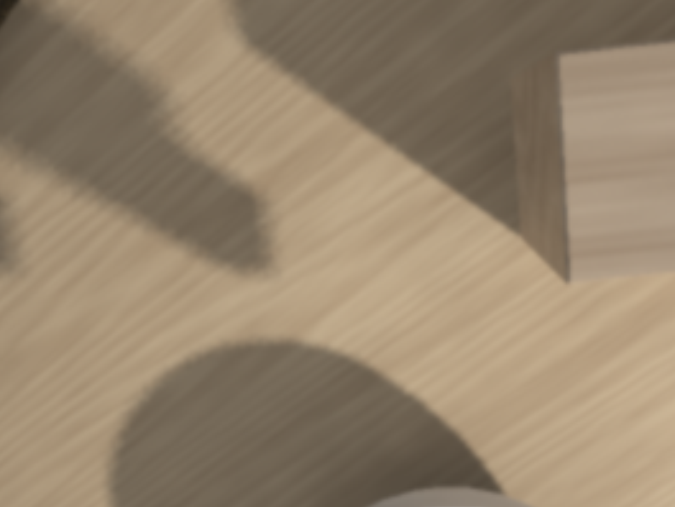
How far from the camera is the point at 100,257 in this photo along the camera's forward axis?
199mm

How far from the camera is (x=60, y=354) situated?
0.676 feet

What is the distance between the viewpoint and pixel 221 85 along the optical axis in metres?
0.186

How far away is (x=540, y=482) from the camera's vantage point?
0.635 ft

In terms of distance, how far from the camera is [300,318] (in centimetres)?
19.4
